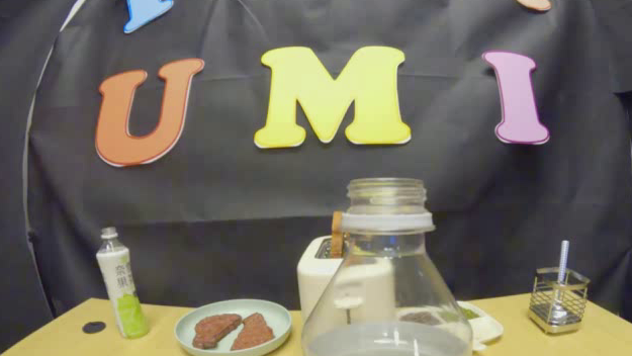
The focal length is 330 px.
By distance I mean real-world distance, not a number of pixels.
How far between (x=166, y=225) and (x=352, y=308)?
2.219 ft

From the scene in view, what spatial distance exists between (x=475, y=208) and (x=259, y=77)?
23.90 inches

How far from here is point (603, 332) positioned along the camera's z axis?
0.981 ft

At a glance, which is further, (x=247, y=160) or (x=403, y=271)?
(x=247, y=160)

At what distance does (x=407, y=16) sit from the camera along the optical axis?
752 millimetres

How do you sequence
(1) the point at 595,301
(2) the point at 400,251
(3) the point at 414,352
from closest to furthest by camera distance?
(3) the point at 414,352 < (2) the point at 400,251 < (1) the point at 595,301

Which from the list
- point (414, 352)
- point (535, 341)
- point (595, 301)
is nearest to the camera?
point (414, 352)

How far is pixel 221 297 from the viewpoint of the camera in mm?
650

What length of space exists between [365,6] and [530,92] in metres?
0.507

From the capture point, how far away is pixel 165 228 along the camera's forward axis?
671 mm

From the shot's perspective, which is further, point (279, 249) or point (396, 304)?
point (279, 249)

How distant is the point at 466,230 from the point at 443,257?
88 millimetres

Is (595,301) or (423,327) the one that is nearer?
(423,327)

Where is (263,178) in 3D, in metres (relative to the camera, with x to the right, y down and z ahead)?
(-0.112, -0.002, 0.686)

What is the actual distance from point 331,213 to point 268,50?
48.3 cm

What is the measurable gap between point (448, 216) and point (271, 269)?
0.402 m

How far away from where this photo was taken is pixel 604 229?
2.058 ft

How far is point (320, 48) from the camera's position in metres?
0.743

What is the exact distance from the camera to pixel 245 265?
0.658 m

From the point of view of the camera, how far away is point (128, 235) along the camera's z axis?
26.34 inches

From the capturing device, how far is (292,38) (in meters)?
0.750

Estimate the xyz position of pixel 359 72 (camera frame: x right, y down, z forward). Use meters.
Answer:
(0.087, -0.286, 0.724)

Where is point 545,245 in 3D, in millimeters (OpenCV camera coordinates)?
(557, 172, 638)
